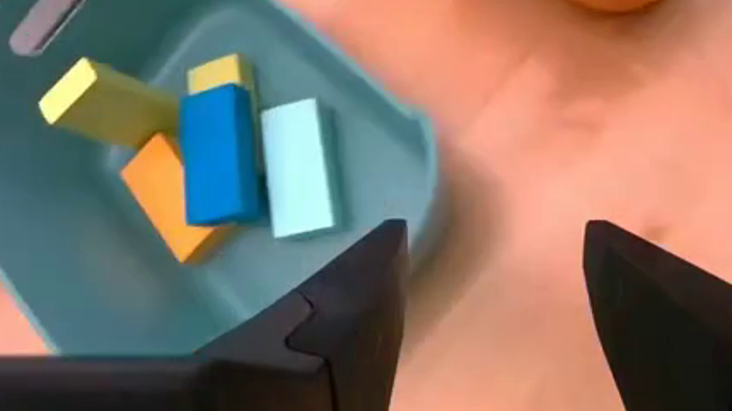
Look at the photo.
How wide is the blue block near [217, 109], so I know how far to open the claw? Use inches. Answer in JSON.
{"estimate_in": 1.3}

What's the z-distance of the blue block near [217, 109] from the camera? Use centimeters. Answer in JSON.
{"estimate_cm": 24.8}

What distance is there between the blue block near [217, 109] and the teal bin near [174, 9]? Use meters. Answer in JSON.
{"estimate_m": 0.073}

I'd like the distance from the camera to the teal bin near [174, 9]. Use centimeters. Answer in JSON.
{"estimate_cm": 28.1}

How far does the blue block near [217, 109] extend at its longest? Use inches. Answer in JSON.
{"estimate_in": 2.4}

